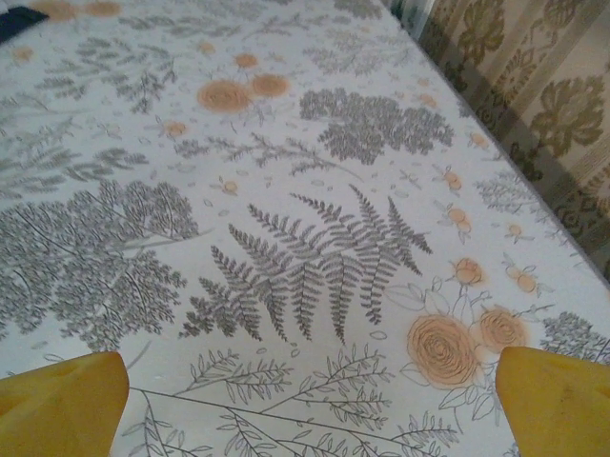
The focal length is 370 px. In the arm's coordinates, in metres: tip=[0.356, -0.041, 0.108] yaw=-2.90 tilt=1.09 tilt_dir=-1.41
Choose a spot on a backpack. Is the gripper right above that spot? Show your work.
Backpack: at (17, 19)
Spot straight below the gripper: (281, 430)
Offset right in the image ≈ -0.227 m
Offset up in the image ≈ 0.294 m
Image right, in the arm's axes = (cos(yaw), sin(yaw)) = (cos(-2.90), sin(-2.90)) = (-0.971, -0.239)
Image up, in the arm's axes = (-sin(yaw), cos(yaw)) = (0.239, -0.971)
Move = offset right · image right + offset up · image up = -0.227 · (-0.971, -0.239) + 0.294 · (0.239, -0.971) = (0.291, -0.231) m
Goal = tip + move = (0.356, -0.041) + (0.291, -0.231) = (0.647, -0.272) m
Length of the move = √(0.291² + (-0.231)²) = 0.372 m
Lined up (within 0.02 m)? 0.372 ≥ 0.02, so no
